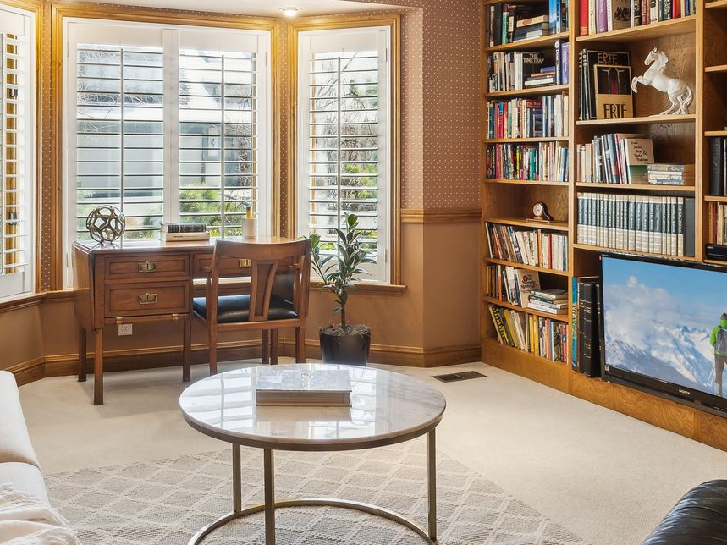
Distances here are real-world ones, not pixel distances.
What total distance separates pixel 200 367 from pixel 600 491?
2.59m

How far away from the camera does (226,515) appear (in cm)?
297

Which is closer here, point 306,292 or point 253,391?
point 253,391

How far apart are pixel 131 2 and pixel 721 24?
3.11 m

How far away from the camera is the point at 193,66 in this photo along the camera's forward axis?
497 centimetres

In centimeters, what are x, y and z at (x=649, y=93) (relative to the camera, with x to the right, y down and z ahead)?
(146, -94, 437)

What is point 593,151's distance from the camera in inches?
174

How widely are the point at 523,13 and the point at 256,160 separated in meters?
1.84

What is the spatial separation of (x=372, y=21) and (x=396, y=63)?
312 millimetres

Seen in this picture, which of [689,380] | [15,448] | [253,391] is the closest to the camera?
[15,448]

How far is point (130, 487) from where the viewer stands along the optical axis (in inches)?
127

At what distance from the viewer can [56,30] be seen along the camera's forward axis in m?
4.63

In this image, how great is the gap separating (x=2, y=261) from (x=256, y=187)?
1.58 meters

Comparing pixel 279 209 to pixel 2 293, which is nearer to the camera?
pixel 2 293

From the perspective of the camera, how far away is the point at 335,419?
2541 millimetres

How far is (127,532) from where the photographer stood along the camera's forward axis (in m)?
2.86

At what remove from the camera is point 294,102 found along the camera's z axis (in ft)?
17.2

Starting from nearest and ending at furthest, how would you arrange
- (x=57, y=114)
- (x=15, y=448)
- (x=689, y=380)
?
(x=15, y=448), (x=689, y=380), (x=57, y=114)

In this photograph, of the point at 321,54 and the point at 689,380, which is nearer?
the point at 689,380

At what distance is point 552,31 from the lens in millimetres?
4606

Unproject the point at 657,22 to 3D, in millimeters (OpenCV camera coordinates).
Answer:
(1384, -1198, 3991)

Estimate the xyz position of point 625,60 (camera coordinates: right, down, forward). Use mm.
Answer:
(1368, -1130, 4444)

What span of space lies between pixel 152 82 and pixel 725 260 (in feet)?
10.6
